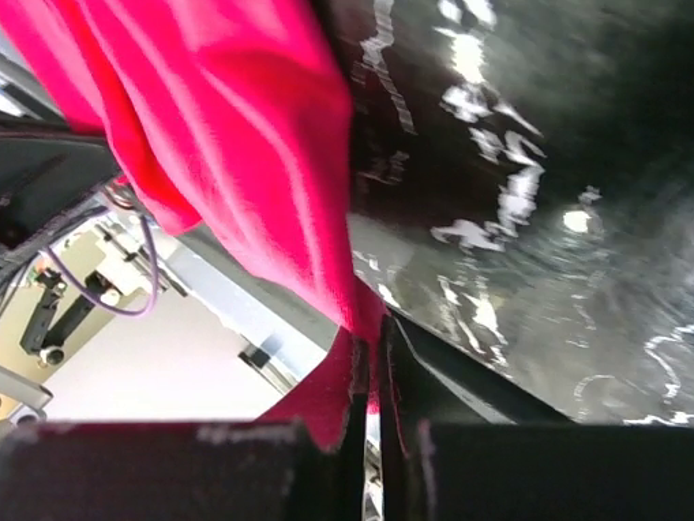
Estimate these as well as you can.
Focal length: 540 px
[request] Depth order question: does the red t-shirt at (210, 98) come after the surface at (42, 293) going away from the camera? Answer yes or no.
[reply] no
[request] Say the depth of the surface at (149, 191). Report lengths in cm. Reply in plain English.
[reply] From the viewpoint of this photo, the surface at (149, 191) is 20 cm away.
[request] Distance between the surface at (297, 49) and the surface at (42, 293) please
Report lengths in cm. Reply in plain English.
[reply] The distance from the surface at (297, 49) to the surface at (42, 293) is 143 cm.
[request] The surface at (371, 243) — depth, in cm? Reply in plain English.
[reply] The z-distance from the camera to the surface at (371, 243) is 18 cm.
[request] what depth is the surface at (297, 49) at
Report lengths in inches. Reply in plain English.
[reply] In this image, the depth of the surface at (297, 49) is roughly 4 in.
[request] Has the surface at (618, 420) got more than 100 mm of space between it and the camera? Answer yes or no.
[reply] yes
